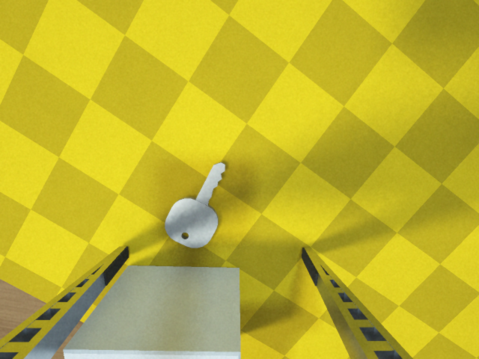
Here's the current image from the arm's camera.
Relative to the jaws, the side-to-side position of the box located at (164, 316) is 1.9 cm left.
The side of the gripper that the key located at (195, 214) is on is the left.
